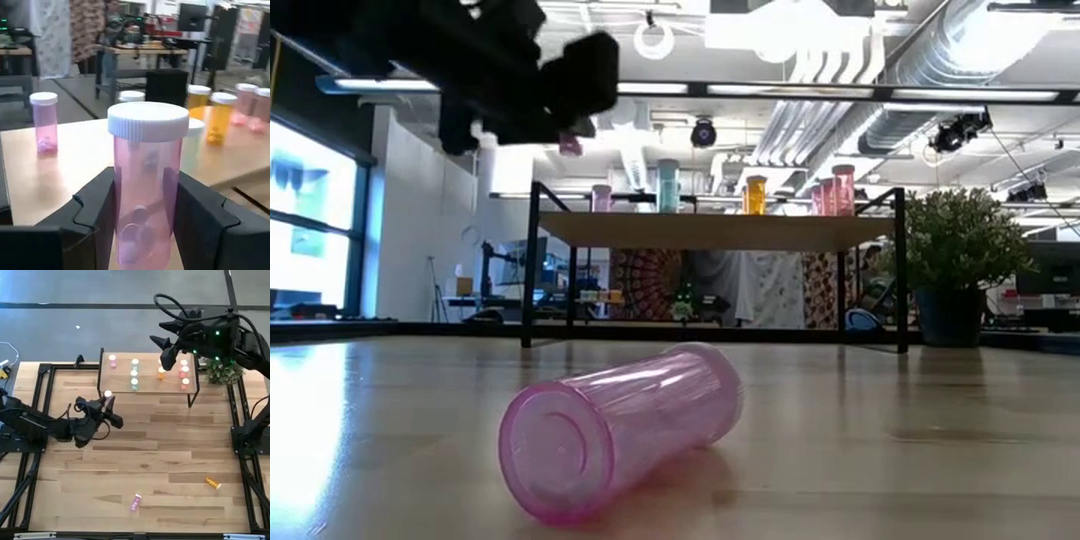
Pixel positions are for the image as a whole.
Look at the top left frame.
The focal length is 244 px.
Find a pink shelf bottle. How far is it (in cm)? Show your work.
Position in the image: (43, 122)
Edge pixels: (34, 124), (57, 124)
Size in pixels = 57 − 34 = 23 px
Real size ≈ 2.3 cm
Depth = focal length × real size / size in pixels = 244 × 2.3 / 23 = 24.4 cm
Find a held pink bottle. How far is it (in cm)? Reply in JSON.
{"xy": [147, 187], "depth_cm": 8.1}
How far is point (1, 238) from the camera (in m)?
0.034
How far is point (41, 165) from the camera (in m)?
0.242
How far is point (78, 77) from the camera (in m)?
4.761
